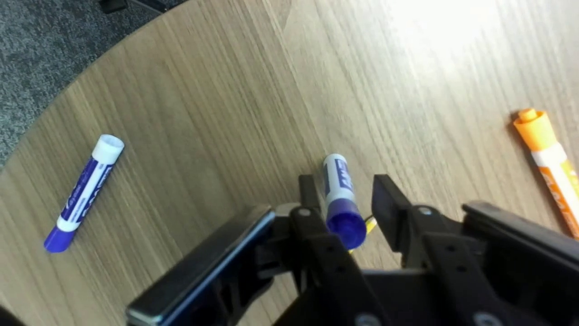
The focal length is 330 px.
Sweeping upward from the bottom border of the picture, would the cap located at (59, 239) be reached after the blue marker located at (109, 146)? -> no
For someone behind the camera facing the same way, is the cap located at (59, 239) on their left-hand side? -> yes
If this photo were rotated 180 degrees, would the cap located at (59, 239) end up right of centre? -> yes
